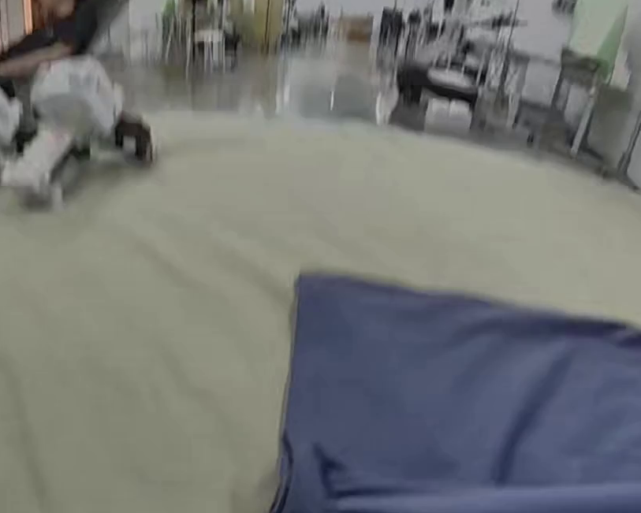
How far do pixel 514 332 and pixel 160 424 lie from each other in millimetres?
276

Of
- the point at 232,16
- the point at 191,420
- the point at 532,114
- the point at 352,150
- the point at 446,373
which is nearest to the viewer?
the point at 191,420

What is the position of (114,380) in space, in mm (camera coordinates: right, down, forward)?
(-131, 73, 256)

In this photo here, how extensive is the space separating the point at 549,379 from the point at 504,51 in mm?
4199

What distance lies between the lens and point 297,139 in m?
0.759

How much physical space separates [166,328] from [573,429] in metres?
0.294

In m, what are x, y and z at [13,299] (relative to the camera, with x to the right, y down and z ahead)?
(-0.263, 0.020, 0.328)

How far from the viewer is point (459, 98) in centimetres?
361.9

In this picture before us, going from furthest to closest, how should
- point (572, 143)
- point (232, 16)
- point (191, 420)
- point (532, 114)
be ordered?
point (232, 16) > point (532, 114) > point (572, 143) > point (191, 420)

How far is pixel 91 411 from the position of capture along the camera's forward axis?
9.14 inches

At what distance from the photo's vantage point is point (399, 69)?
385.1 cm

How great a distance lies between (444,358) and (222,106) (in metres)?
3.473

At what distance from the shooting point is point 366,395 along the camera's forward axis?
26.5cm

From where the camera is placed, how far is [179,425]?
23.1cm

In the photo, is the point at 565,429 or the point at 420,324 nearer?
the point at 565,429

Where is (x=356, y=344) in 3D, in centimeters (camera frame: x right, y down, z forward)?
(2.5, 6.1, 30.7)

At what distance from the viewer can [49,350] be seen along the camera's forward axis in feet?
0.904

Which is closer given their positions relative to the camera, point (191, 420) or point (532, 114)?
point (191, 420)

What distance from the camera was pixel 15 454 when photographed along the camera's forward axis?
0.199 metres

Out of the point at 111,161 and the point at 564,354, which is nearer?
the point at 564,354

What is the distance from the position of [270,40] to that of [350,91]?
101.13 inches

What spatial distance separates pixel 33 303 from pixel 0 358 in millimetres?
66

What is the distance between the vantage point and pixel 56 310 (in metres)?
0.316
